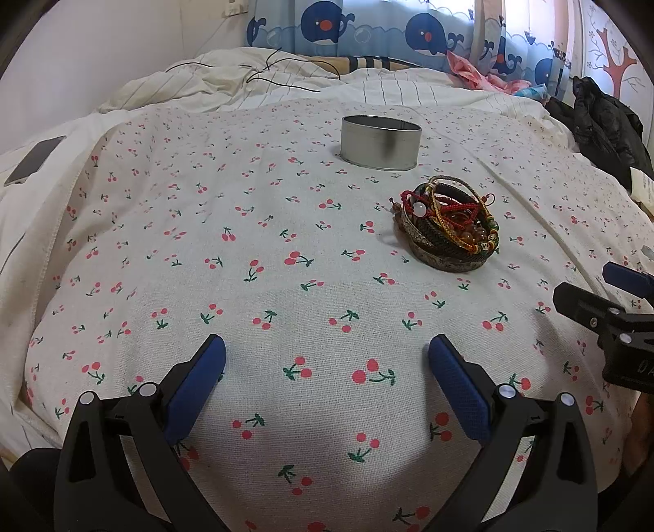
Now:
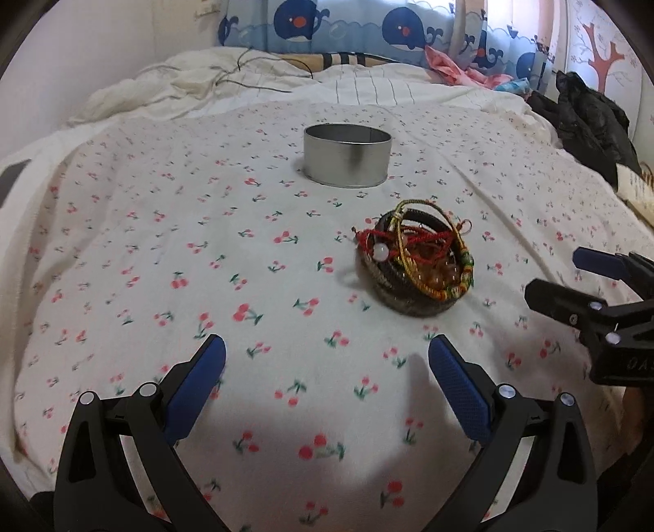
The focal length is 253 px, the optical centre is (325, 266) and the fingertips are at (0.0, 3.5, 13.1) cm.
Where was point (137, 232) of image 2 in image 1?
[180, 200]
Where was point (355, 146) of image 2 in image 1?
[389, 132]
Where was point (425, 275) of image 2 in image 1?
[457, 233]
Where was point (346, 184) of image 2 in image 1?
[381, 167]
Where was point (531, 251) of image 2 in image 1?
[548, 229]
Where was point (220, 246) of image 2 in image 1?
[267, 210]
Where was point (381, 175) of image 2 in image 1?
[411, 162]
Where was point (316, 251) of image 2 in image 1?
[358, 216]
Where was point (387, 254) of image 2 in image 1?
[425, 212]
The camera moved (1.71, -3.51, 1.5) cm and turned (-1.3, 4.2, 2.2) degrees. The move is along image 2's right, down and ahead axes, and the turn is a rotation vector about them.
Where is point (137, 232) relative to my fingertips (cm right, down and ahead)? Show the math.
Same point in image 1: (180, 200)
Lens distortion: too large to triangulate
Depth ≈ 20.6 cm
Right of the camera ≈ -19.3 cm
Down from the camera ≈ -3.5 cm
From the fingertips = (right, down, depth) − fingertips = (-19.3, -3.5, 20.6) − (0.0, 3.5, 13.1) = (-19.3, -7.0, 7.5) cm
Is that point where the fingertips would close? no
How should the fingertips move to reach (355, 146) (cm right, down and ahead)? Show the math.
Same point in image 1: (389, 132)
Lens distortion: too large to triangulate
Depth ≈ 22.5 cm
Right of the camera ≈ 3.0 cm
Down from the camera ≈ -11.6 cm
From the fingertips = (right, down, depth) − fingertips = (3.0, -11.6, 22.5) − (0.0, 3.5, 13.1) = (3.0, -15.1, 9.4) cm
Is that point where the fingertips would close? no
